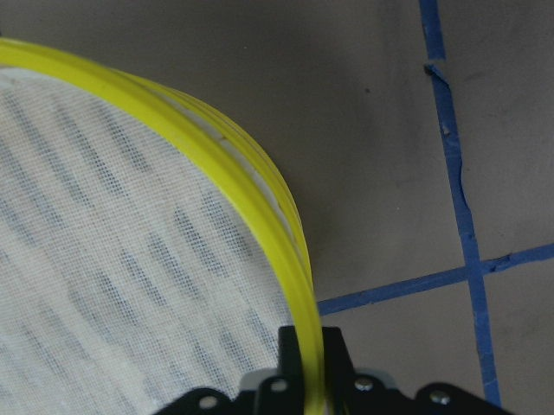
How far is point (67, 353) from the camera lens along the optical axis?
20.7 cm

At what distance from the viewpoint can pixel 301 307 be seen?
0.418 ft

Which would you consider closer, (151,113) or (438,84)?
(151,113)

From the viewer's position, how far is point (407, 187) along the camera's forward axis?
9.69 inches

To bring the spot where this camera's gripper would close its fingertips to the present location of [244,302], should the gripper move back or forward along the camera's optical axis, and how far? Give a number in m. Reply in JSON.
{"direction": "forward", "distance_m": 0.023}

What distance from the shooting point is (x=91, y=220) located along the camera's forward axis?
0.195m

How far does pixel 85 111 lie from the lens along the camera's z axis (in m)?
0.178

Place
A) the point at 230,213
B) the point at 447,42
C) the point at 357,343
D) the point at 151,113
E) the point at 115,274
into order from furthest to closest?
1. the point at 357,343
2. the point at 447,42
3. the point at 115,274
4. the point at 230,213
5. the point at 151,113

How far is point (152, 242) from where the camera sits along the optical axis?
0.190 meters

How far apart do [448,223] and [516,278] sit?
0.060 metres

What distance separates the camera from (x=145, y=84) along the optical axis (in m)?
0.126

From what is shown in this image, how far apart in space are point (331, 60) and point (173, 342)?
0.173 metres

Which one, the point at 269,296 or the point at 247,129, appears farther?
the point at 247,129

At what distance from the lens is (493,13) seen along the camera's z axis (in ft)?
0.744

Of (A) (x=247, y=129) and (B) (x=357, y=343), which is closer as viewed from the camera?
(A) (x=247, y=129)

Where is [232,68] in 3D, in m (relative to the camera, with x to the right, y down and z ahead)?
(-0.027, -0.079, 0.230)

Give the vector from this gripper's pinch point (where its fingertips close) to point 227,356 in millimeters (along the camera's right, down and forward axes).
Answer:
(-36, 13, 31)

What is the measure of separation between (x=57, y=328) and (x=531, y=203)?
0.920 feet

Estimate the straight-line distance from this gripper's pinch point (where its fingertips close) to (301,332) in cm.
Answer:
3.6

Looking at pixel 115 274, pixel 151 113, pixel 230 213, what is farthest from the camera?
pixel 115 274

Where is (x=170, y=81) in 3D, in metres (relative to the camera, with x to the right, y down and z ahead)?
(-0.062, -0.072, 0.231)

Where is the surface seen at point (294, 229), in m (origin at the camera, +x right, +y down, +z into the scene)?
(0.008, 0.010, 0.190)

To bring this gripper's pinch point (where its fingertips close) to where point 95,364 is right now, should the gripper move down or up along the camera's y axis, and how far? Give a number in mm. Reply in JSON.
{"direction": "down", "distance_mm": 22}

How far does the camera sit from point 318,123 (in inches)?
9.34

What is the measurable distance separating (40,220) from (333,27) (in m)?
0.186

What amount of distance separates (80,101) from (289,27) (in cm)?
11.9

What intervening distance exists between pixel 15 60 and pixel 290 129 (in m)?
0.148
